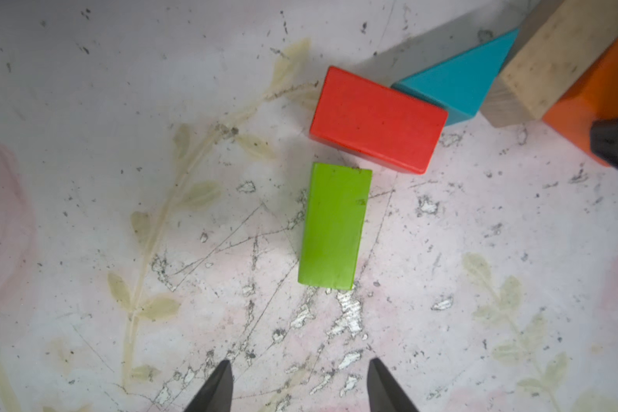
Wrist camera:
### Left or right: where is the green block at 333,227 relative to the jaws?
For the green block at 333,227, it's right.

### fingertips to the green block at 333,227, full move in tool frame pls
Move the gripper 17 mm right, 28 mm up and 56 mm forward.

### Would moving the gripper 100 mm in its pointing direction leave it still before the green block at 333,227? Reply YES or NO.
NO

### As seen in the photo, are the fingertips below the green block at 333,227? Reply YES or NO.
YES.

